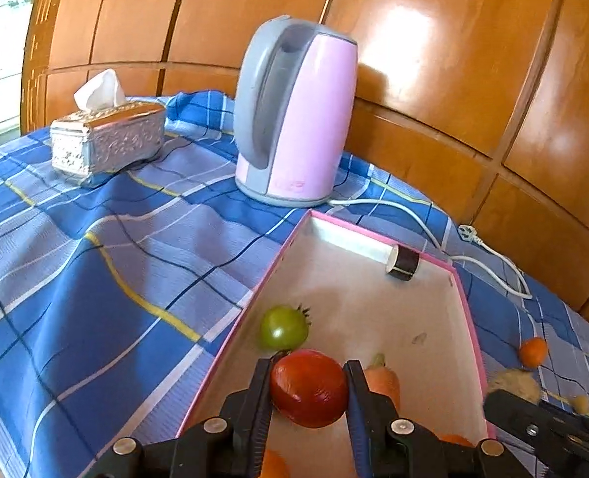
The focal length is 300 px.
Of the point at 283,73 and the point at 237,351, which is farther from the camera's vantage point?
the point at 283,73

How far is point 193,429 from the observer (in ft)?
0.218

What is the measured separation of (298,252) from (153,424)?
20.6 cm

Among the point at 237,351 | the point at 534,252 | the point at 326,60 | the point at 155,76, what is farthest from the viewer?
the point at 155,76

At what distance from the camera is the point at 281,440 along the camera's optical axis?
0.142 meters

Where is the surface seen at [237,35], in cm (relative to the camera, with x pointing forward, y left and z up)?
(52.9, 12.4, 44.2)

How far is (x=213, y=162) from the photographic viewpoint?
0.472 meters

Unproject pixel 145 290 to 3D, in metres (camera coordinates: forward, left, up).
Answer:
(0.216, 0.118, -0.037)

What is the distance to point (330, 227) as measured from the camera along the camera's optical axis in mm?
337

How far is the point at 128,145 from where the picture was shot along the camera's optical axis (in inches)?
15.19

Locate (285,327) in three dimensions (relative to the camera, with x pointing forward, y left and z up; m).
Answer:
(0.185, 0.006, -0.055)

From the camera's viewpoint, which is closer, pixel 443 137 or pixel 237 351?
pixel 237 351

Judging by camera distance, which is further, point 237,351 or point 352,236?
point 352,236

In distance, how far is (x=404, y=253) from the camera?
0.987ft

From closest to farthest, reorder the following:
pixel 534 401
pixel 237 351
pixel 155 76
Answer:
pixel 534 401 < pixel 237 351 < pixel 155 76

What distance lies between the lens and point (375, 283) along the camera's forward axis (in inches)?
11.67

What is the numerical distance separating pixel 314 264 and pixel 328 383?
20.4 centimetres

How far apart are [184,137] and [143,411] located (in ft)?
1.693

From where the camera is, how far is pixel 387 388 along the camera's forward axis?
15.8 cm

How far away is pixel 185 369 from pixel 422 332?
205 mm

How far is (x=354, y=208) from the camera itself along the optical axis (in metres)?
0.434

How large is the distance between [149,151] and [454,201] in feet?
1.774

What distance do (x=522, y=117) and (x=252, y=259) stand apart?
1.690 ft
